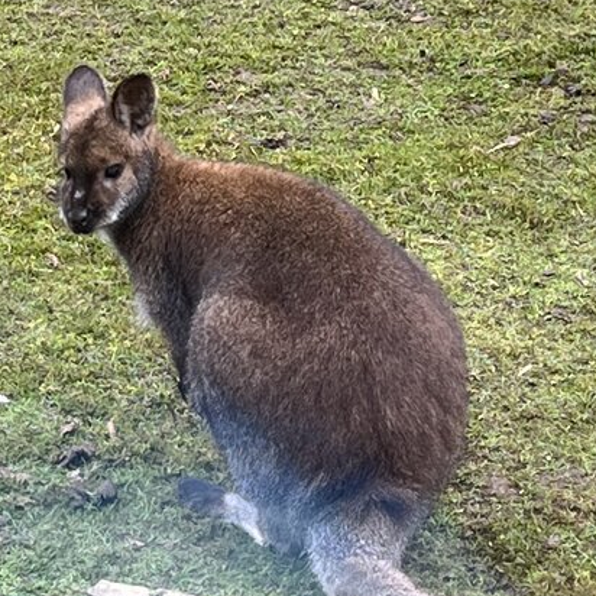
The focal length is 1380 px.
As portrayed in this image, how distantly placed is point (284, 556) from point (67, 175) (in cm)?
117

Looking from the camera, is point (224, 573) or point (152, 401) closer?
point (224, 573)

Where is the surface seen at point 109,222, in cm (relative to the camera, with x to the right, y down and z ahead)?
(-49, -20, 360)

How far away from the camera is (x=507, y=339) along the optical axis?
153 inches

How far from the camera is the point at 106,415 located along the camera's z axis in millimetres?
3559

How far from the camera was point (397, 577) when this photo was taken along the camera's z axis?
2800mm

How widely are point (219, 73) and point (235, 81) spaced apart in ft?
0.29

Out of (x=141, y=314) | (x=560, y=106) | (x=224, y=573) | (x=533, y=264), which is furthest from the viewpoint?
(x=560, y=106)

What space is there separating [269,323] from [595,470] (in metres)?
0.92

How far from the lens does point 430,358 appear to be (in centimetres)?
305

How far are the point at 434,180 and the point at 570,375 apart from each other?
1112 mm

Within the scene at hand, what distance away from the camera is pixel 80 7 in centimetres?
567

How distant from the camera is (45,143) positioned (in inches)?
189

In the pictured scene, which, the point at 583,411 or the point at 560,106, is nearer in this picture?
the point at 583,411

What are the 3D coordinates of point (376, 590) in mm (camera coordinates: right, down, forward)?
(154, 576, 2766)

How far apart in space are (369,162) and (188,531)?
191 cm

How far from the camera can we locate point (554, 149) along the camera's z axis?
16.0 feet

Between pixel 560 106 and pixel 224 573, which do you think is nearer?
pixel 224 573

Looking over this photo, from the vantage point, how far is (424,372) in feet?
9.93

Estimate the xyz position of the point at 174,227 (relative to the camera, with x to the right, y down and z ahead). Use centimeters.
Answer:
(-32, -18, 352)

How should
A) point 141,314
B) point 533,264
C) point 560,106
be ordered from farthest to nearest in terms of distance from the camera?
point 560,106, point 533,264, point 141,314

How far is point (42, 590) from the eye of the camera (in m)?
2.88

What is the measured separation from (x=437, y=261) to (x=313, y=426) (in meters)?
1.37
